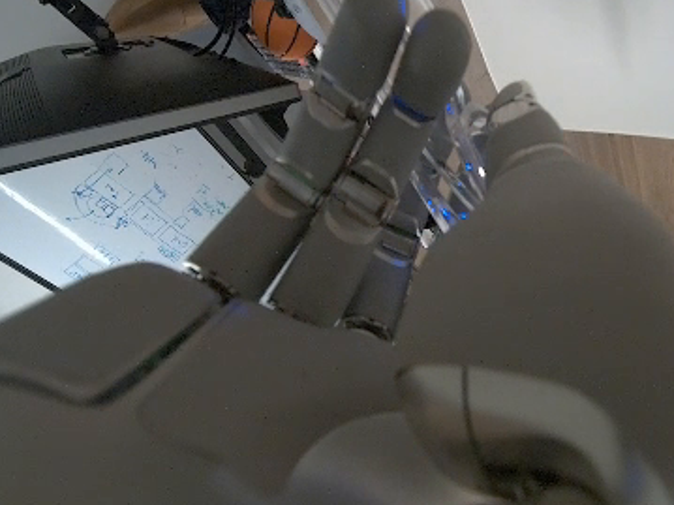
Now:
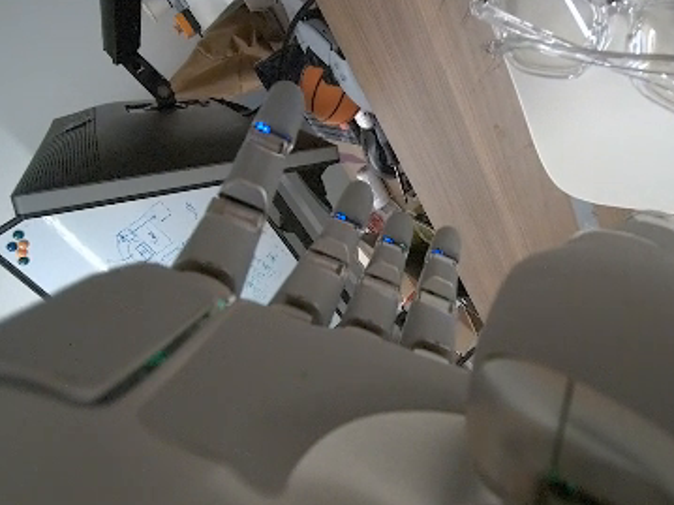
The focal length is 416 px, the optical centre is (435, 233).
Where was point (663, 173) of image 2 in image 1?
[603, 95]
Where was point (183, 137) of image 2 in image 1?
[132, 83]
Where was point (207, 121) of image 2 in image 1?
[155, 63]
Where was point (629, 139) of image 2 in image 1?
[573, 64]
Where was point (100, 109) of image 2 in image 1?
[34, 56]
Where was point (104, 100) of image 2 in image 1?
[36, 45]
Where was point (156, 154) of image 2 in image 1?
[106, 103]
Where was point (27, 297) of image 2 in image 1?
out of view
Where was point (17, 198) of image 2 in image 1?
out of view
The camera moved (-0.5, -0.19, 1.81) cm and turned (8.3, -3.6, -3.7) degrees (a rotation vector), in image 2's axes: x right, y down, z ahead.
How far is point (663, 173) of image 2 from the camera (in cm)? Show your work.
Same point in image 1: (603, 95)
Lens distortion: small, but non-square pixels can throw off triangulation
Depth by eye ≈ 20.0 cm
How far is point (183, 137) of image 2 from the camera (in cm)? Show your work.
Same point in image 1: (132, 83)
Lens distortion: small, but non-square pixels can throw off triangulation
Depth by eye ≈ 60.5 cm
